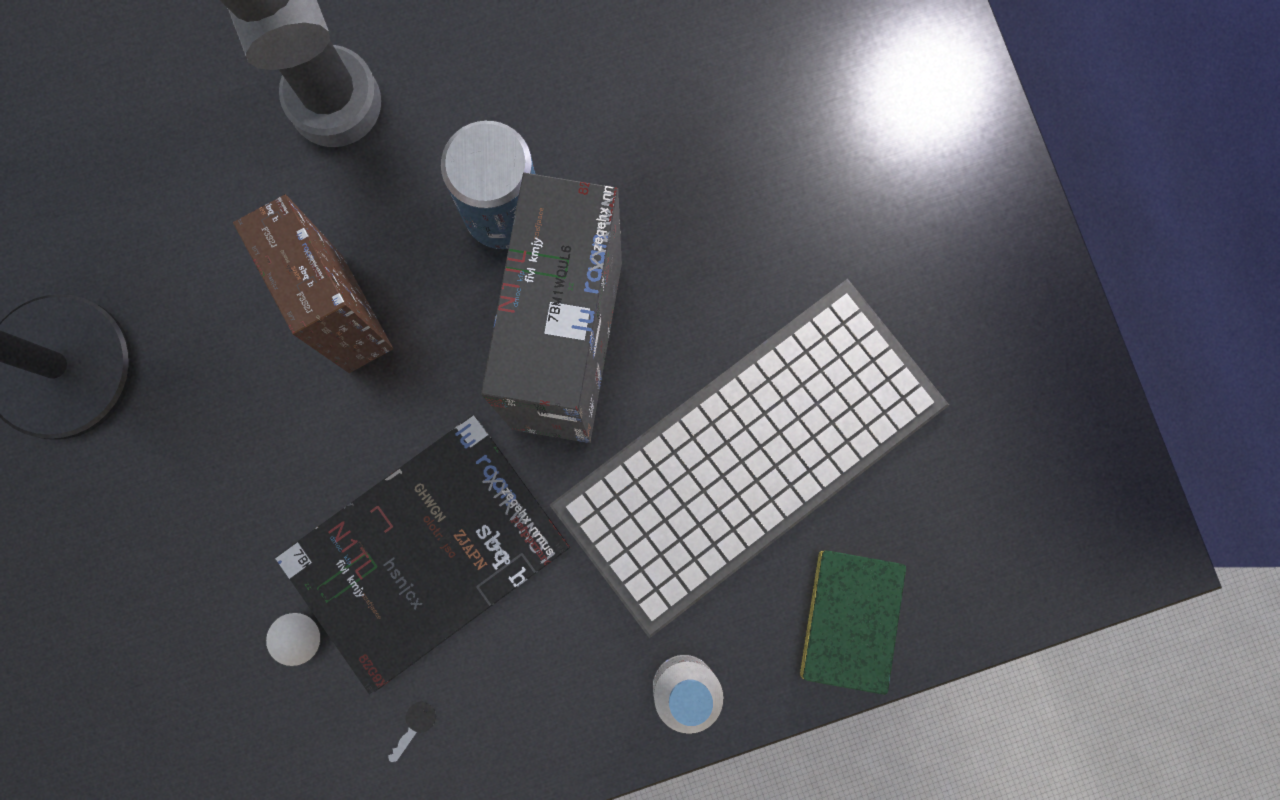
range to the box at <555, 308>:
79cm
Distance (pixel <504, 594>, the box at <555, 308>):
26cm
line length the bottle at <687, 694> to the keyboard at <748, 457>:
21cm
the bottle at <687, 694> range from camera:
83cm
pixel <851, 766> or pixel <437, 484> farther away:
pixel <851, 766>
pixel <923, 353> depth (from camera):
98cm
the keyboard at <748, 457> distance from lens:
96cm
